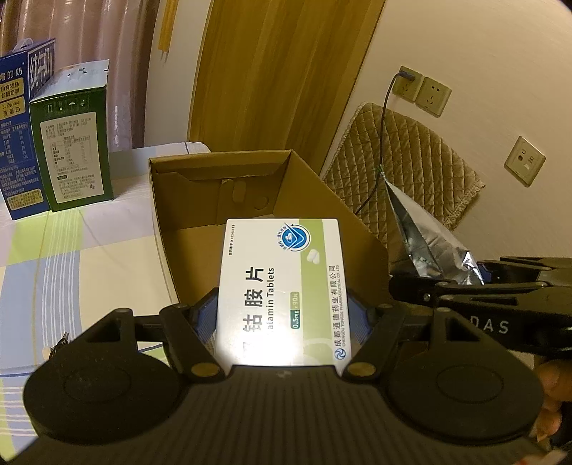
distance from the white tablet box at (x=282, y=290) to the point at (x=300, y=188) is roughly 27.2 centimetres
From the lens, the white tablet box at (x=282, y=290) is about 13.9 centimetres away.
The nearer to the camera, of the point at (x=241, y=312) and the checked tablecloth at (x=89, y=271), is the point at (x=241, y=312).
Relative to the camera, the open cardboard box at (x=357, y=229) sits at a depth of 30.8 centimetres.
